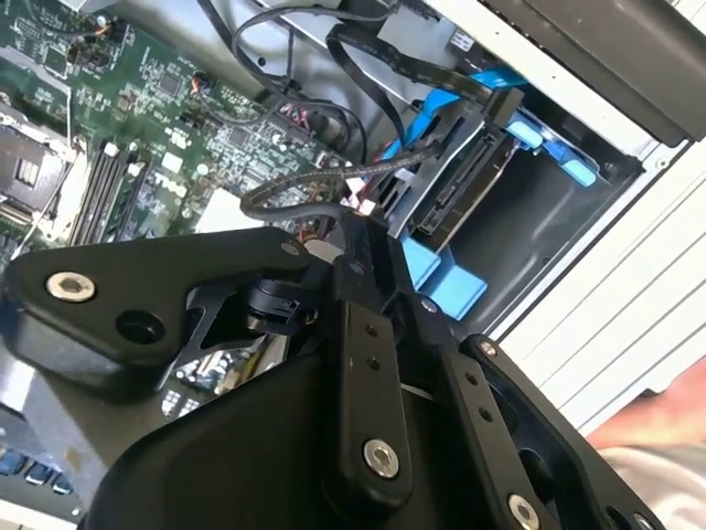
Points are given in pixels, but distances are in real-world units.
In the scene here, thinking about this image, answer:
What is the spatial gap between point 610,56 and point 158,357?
0.184 metres

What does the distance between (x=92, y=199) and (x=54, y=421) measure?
0.328 meters

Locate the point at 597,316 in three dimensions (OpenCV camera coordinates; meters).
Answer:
(0.230, 0.050, 0.406)

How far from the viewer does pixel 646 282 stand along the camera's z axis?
38.7 centimetres

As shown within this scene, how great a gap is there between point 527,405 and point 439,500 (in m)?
0.040

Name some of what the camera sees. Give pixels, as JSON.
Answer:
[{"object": "limp black disk wire", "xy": [260, 202]}]

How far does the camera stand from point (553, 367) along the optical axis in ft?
1.427

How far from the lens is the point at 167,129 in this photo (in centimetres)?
32.9

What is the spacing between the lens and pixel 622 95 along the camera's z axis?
170 millimetres

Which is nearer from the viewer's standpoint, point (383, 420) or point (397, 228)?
point (383, 420)

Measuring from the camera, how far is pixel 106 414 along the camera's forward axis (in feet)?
0.218

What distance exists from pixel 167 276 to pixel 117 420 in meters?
0.028

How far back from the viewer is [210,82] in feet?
1.014

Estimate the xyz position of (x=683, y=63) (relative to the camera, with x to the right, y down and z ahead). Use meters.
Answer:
(0.127, -0.076, 0.166)

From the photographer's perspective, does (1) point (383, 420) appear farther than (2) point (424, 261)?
No

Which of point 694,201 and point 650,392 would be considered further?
point 650,392

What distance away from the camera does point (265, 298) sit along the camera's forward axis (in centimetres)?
10.8

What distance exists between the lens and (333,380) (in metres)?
0.079
